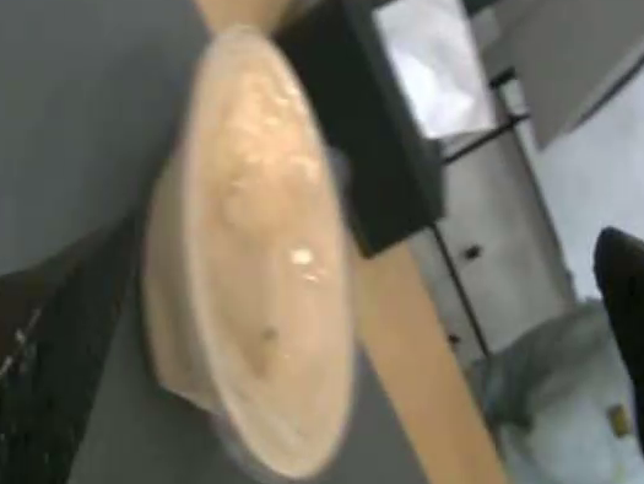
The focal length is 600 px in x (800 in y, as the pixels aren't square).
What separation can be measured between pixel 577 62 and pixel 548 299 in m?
1.60

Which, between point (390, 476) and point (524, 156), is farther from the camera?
point (524, 156)

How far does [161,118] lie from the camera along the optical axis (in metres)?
0.38

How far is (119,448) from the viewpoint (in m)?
0.28

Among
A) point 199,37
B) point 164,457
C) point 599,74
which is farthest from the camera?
point 599,74

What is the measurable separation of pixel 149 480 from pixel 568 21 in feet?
5.52

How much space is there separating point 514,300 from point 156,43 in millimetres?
2941

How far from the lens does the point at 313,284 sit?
381mm

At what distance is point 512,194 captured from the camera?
291.2 centimetres

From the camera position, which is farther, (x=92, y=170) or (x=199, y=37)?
(x=199, y=37)

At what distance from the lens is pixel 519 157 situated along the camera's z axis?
2.83 m

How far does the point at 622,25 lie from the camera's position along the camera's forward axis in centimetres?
154.2

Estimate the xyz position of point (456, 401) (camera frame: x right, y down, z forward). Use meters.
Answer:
(0.172, 0.153, 0.770)

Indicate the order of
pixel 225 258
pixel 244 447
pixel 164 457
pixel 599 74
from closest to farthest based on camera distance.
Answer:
1. pixel 244 447
2. pixel 164 457
3. pixel 225 258
4. pixel 599 74

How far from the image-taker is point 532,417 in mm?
1287

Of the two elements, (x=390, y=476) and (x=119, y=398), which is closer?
(x=119, y=398)

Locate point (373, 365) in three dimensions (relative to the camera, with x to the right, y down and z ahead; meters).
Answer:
(0.047, 0.087, 0.561)

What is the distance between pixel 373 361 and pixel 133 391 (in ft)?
1.01

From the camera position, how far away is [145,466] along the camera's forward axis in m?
0.29

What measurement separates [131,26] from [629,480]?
1.21 m

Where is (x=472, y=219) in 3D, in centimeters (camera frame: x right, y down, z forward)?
(74.6, -8.4, 299.0)

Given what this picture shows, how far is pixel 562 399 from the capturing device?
124.6 cm

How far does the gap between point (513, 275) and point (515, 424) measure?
5.980ft
